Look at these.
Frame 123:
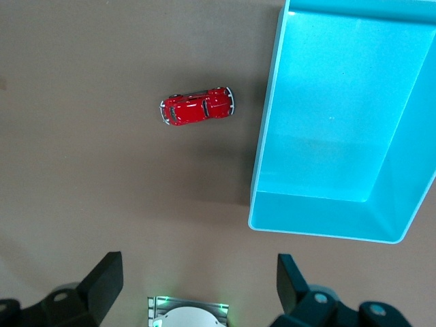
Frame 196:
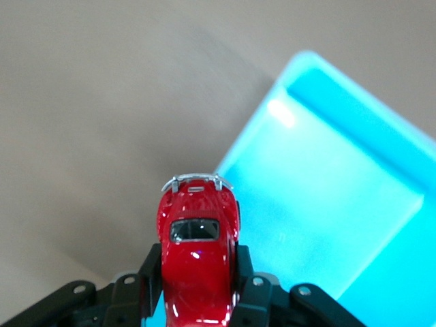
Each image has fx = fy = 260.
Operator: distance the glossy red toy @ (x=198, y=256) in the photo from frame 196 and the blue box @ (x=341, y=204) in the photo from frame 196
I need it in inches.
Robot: 10.1 inches
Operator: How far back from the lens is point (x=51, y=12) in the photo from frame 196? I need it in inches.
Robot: 11.7 inches
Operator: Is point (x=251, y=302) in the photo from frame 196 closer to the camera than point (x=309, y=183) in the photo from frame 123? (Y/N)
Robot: Y
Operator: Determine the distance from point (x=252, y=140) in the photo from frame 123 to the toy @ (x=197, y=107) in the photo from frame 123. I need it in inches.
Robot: 4.5 inches
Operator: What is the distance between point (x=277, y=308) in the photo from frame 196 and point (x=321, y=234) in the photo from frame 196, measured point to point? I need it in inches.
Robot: 9.9 inches
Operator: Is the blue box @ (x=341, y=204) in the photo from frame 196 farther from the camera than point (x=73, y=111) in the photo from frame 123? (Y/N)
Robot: N
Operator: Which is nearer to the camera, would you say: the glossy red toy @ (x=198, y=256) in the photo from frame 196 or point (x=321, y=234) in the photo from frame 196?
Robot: the glossy red toy @ (x=198, y=256) in the photo from frame 196
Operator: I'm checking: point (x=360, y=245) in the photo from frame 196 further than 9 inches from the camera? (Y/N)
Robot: Y
